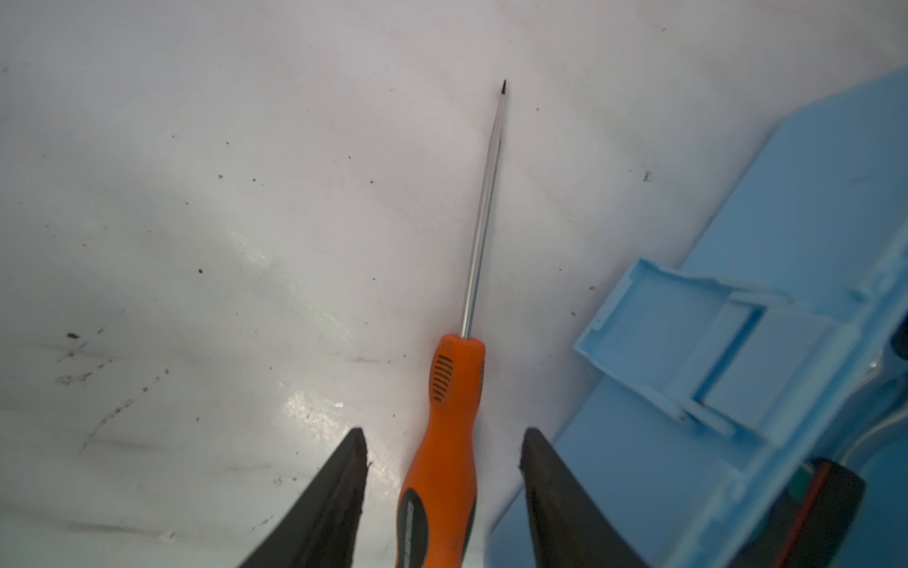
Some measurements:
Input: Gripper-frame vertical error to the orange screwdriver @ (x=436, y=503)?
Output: Down by 3.8 cm.
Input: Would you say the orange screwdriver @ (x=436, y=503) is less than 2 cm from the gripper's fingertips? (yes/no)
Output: No.
